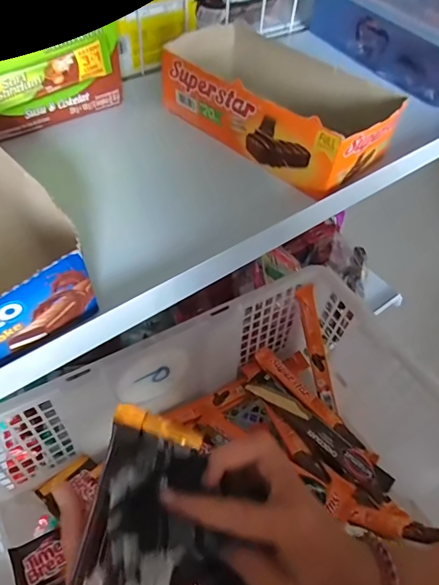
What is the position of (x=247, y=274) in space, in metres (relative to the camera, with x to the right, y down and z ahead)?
(0.038, -0.024, 0.586)

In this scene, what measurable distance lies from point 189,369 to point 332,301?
0.640 feet

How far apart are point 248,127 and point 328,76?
0.344 ft

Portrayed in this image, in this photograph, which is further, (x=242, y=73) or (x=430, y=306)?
(x=430, y=306)

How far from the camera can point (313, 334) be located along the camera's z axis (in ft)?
1.79

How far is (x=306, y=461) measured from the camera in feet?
1.70

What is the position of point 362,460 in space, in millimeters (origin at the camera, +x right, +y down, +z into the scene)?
(174, 204, 515)

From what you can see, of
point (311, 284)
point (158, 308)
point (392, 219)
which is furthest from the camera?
point (392, 219)

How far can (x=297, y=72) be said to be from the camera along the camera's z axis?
17.11 inches

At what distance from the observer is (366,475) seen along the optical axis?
507 millimetres

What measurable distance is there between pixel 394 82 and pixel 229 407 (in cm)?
45.7

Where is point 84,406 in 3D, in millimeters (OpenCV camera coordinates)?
(-142, 121, 449)

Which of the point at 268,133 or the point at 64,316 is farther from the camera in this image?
the point at 268,133

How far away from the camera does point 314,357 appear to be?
1.806 feet

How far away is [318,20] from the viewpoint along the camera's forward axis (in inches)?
22.75

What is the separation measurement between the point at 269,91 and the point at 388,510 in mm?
499

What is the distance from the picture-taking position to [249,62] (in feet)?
1.55

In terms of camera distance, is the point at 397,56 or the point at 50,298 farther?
the point at 397,56

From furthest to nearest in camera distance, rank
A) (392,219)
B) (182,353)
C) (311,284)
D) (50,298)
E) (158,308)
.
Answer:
(392,219)
(311,284)
(182,353)
(158,308)
(50,298)

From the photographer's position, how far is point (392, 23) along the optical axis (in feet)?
1.56

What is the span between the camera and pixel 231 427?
1.780ft

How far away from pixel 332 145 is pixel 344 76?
11.3cm

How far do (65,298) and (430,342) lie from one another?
2.07 m
